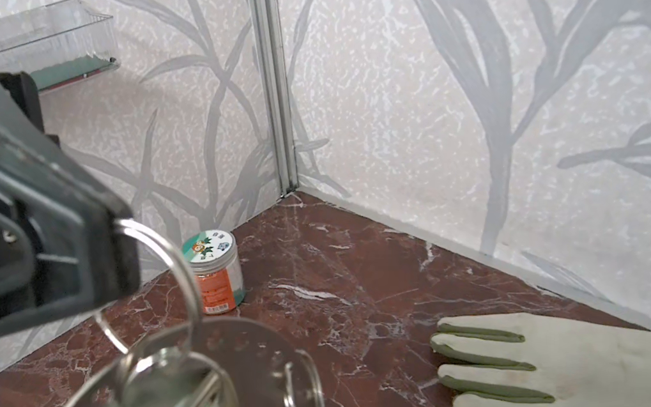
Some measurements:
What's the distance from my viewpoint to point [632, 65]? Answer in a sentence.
The z-distance from the camera to point [632, 65] is 52.2 centimeters.

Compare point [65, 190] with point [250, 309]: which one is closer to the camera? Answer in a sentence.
Of the two, point [65, 190] and point [250, 309], the one nearest the camera is point [65, 190].

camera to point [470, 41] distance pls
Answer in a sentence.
The z-distance from the camera to point [470, 41] is 60.7 centimeters.

